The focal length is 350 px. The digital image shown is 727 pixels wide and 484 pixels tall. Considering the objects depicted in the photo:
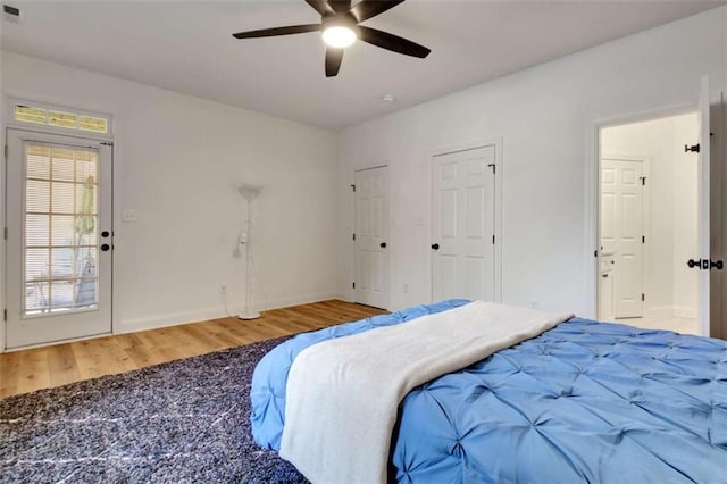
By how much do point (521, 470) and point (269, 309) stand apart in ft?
14.7

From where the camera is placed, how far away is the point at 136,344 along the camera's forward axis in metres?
3.43

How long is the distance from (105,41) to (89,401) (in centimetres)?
286

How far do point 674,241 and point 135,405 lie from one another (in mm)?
5836

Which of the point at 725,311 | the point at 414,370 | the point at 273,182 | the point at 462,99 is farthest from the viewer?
the point at 273,182

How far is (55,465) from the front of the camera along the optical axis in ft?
5.41

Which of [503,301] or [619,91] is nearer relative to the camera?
[619,91]

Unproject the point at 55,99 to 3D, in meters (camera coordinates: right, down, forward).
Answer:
(-2.99, -1.38, 3.40)

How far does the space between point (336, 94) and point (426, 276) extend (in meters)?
2.50

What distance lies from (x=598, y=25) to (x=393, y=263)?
3.26 m

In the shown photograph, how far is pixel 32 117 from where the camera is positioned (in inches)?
131

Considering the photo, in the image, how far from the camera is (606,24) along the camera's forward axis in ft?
8.99

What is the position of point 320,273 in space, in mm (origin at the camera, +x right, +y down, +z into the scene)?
(-685, 503, 5652)

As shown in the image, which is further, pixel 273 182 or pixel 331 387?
pixel 273 182

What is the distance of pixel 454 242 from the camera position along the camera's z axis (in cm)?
423

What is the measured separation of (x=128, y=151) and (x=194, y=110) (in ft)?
2.99

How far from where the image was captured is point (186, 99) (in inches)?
165

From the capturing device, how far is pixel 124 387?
96.0 inches

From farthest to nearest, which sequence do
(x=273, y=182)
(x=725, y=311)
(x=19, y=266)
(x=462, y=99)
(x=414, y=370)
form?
(x=273, y=182)
(x=462, y=99)
(x=19, y=266)
(x=725, y=311)
(x=414, y=370)

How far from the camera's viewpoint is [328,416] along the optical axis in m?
1.28

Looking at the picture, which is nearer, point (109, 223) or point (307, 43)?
point (307, 43)

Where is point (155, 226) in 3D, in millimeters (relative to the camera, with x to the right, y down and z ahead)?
(-2387, -176, 4023)

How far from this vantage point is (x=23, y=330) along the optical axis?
10.8 ft
